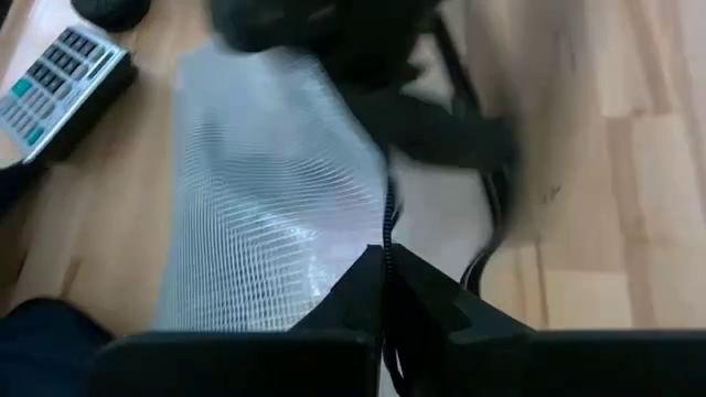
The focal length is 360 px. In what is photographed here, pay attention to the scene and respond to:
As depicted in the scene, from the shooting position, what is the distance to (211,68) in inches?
12.42

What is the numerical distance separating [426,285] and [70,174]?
0.360 meters

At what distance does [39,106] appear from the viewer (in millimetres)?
316

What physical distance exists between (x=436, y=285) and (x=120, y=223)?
0.970ft

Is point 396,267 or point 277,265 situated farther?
point 277,265

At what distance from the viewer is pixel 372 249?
0.098m

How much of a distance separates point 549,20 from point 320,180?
0.209m

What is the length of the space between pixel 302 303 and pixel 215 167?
131 mm

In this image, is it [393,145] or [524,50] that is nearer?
[393,145]

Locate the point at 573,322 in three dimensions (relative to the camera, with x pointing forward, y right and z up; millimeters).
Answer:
(203, 125, -69)

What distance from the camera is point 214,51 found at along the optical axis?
32.1cm

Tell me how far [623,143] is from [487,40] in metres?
0.120

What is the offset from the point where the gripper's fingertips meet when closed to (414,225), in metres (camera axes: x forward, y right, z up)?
(0.129, 0.029, 0.003)

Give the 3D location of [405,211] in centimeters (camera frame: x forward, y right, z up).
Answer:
(24.2, 3.4, -0.6)

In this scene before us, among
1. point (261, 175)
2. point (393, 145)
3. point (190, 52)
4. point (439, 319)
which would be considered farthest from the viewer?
point (190, 52)

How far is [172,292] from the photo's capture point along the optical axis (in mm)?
257

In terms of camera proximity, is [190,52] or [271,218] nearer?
[271,218]

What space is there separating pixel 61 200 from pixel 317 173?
23.4 cm

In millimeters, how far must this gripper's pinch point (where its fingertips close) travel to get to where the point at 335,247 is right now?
132

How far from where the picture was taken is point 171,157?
296mm

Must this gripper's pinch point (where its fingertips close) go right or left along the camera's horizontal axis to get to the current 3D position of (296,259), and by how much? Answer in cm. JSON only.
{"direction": "left", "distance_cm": 5.0}

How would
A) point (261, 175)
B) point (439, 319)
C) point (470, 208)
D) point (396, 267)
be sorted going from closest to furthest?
point (439, 319) < point (396, 267) < point (470, 208) < point (261, 175)

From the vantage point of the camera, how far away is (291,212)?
0.834ft

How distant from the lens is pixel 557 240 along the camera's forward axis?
0.218m

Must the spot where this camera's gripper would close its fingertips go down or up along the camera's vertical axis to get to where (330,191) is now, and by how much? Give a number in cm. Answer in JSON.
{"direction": "up", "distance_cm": 2.6}

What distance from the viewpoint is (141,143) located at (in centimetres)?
30.7

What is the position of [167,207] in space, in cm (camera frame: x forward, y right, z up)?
(28.2, -14.9, -0.5)
